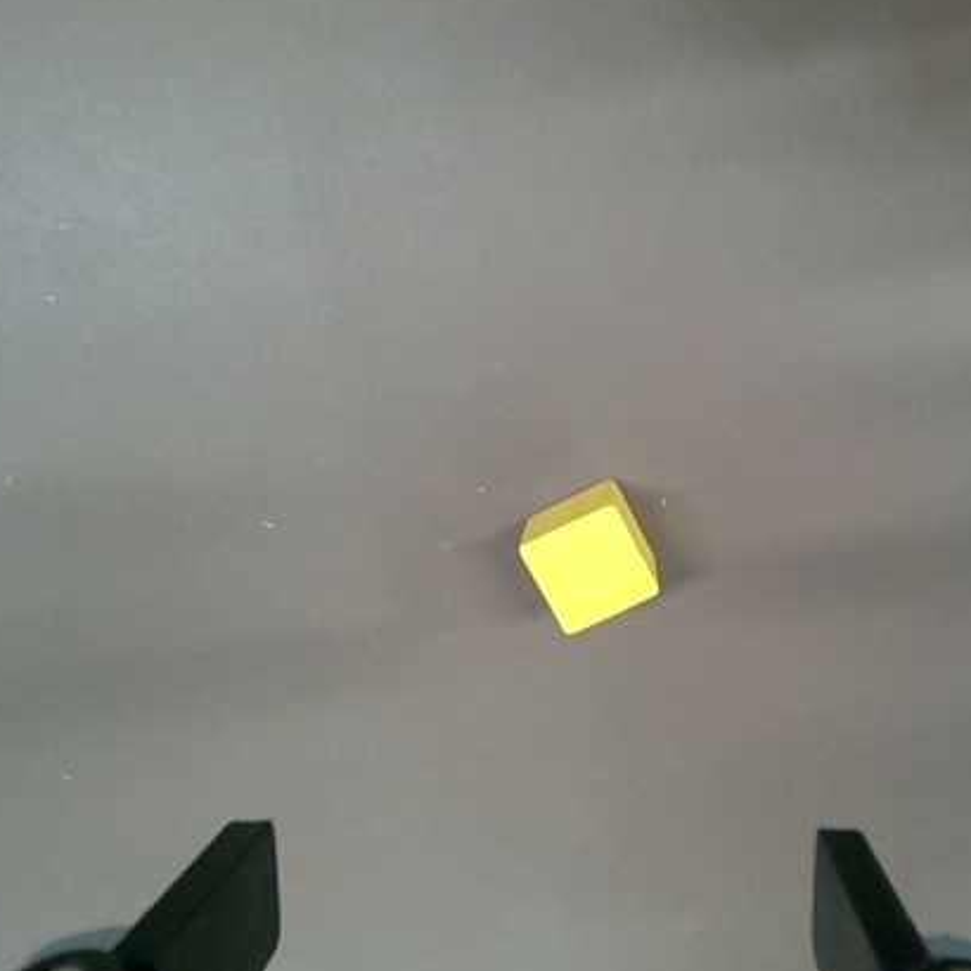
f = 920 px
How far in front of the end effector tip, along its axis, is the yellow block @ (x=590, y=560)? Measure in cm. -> That'd be 25.8 centimeters.
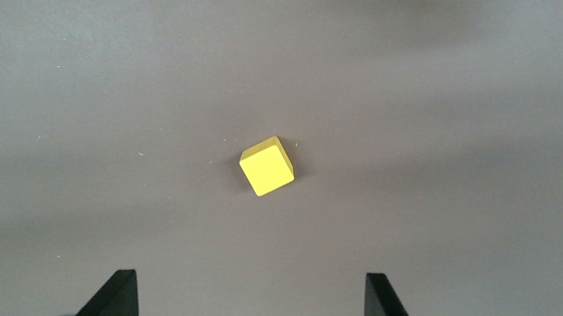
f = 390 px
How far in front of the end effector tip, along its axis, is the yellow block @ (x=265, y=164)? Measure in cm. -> That'd be 29.0 centimeters.
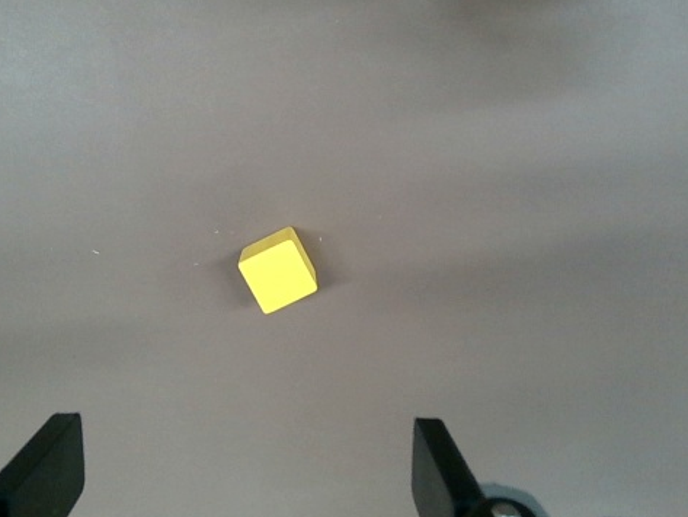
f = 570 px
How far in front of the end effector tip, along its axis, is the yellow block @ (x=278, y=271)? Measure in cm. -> That'd be 29.1 centimeters.
